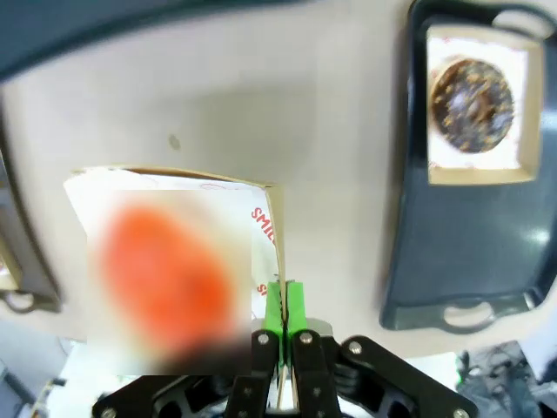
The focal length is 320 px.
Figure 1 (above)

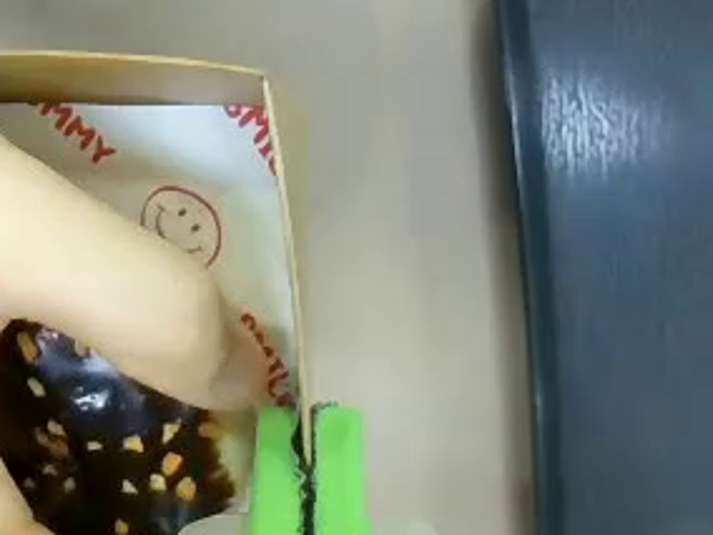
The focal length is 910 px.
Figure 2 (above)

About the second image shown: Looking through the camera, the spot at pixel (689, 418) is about 38 centimeters away.
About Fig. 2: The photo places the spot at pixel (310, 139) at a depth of 35 centimeters.
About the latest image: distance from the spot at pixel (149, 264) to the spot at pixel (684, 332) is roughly 28 centimeters
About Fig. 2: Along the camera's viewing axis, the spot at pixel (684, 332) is 37 centimeters out.
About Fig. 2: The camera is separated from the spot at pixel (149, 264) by 16 centimeters.
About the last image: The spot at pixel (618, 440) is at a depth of 38 centimeters.
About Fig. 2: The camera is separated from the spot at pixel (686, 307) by 37 centimeters.
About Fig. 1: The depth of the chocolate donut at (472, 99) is 23 centimeters.
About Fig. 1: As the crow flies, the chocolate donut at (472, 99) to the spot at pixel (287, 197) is 21 centimeters.
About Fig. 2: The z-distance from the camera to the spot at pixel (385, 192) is 36 centimeters.
